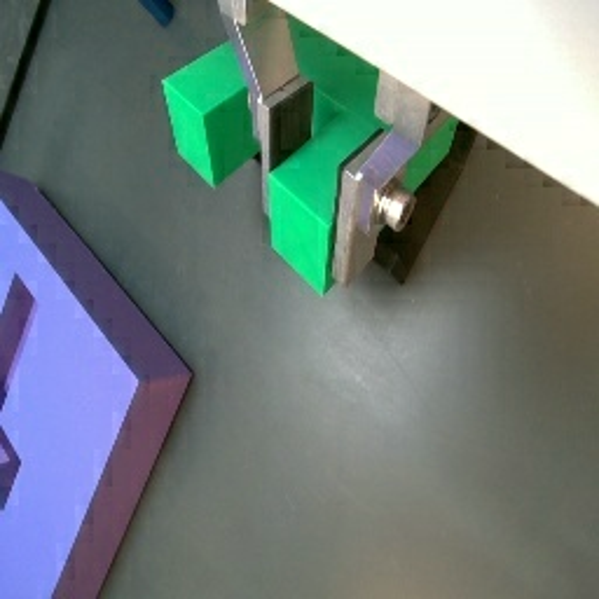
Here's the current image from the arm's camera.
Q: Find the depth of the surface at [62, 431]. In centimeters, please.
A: I'd say 24 cm.
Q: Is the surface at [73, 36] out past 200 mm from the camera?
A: yes
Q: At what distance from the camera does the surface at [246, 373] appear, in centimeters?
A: 25 cm or so.
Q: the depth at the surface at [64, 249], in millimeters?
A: Roughly 278 mm.
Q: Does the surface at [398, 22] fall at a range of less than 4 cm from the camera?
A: no
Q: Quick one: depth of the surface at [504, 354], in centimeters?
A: About 19 cm.
